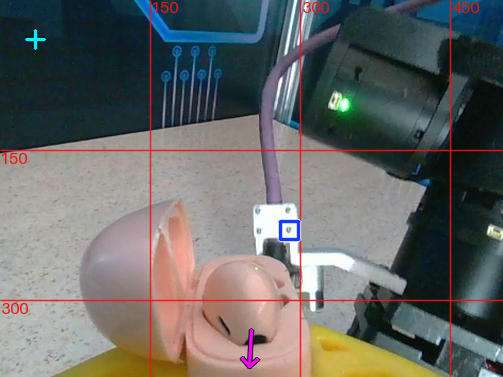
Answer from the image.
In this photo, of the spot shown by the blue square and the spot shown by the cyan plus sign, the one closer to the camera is the spot shown by the blue square.
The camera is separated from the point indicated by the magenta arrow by 6 cm.
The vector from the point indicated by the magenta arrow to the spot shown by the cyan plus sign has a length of 56 cm.
